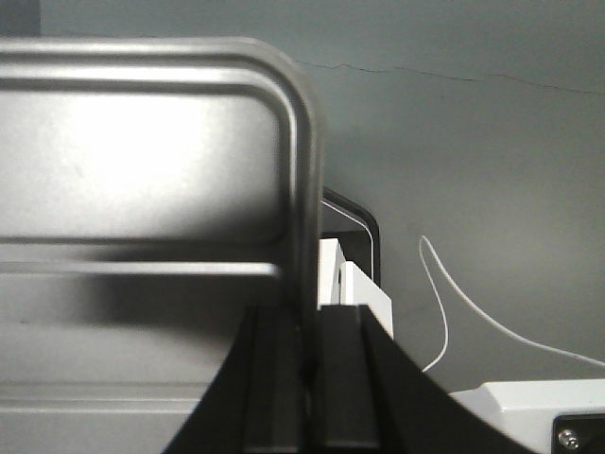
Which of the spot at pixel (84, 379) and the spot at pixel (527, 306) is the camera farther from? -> The spot at pixel (527, 306).
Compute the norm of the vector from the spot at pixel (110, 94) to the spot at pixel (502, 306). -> 125.8 centimetres.
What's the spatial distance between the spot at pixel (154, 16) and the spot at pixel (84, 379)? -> 129.4 centimetres.
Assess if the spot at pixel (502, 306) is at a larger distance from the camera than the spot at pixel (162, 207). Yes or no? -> Yes.
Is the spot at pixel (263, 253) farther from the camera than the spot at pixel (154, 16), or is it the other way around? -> The spot at pixel (154, 16).
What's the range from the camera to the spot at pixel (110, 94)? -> 12.2 centimetres.
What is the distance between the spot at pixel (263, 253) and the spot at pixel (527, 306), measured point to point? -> 119.2 centimetres.
